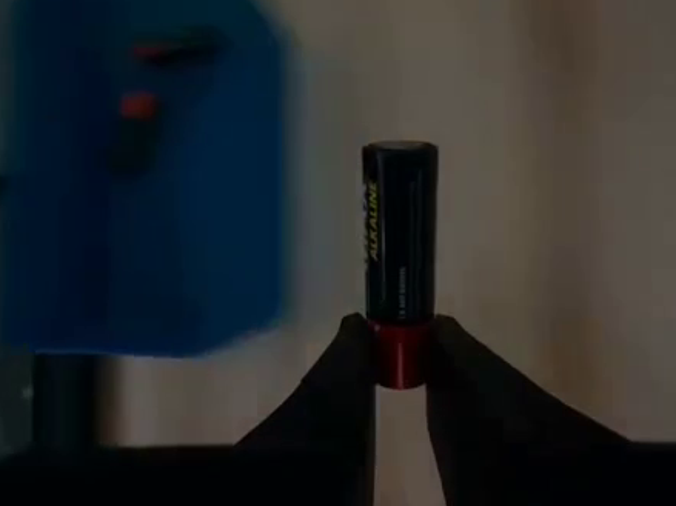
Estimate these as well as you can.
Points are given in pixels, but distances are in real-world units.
[INFO] pixel (445, 208) distance from pixel (504, 380): 0.163 m
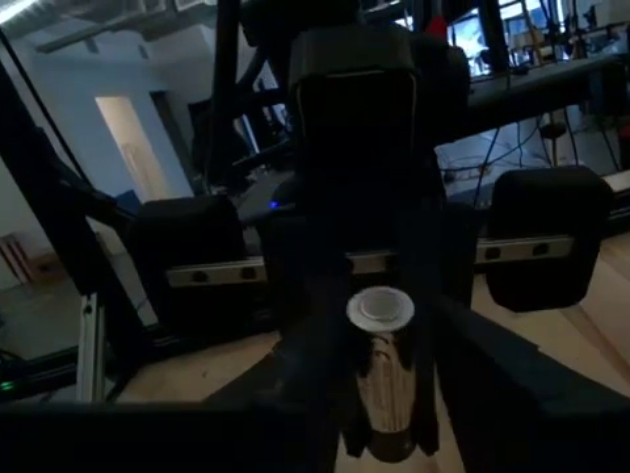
[INFO] pixel (100, 171) distance from pixel (0, 206): 0.965 m
